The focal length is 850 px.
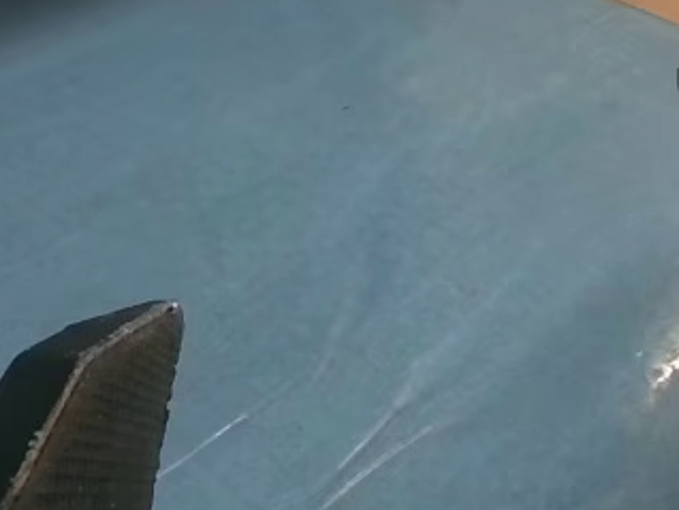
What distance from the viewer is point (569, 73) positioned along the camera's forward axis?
343 mm

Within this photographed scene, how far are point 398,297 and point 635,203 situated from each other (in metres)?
0.094

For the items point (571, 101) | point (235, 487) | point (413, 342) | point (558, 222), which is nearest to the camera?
point (235, 487)

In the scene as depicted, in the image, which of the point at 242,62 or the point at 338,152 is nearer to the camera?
the point at 338,152

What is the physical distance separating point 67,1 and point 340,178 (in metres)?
0.189

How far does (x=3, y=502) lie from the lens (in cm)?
6.2

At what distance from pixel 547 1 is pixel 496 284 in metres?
0.201

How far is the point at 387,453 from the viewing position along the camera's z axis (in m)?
0.204

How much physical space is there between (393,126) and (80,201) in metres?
0.115

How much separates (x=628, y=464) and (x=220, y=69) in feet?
0.741

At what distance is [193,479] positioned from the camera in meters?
0.199

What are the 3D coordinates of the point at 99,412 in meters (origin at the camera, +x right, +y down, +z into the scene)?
(-0.022, 0.015, 0.080)

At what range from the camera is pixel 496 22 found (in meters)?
0.378

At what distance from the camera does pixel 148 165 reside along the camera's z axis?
0.294m

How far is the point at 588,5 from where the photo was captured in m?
0.392

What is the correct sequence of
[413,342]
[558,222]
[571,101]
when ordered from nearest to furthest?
[413,342], [558,222], [571,101]

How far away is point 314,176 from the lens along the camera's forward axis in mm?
289

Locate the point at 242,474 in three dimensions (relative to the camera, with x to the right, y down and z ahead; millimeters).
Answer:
(-23, 52, 200)

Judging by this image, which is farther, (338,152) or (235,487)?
(338,152)

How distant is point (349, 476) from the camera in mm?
200

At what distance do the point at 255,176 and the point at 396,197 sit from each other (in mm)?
49

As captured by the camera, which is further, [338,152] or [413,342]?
[338,152]

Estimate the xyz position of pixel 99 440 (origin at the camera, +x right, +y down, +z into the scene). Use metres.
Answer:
(-0.022, 0.017, 0.079)
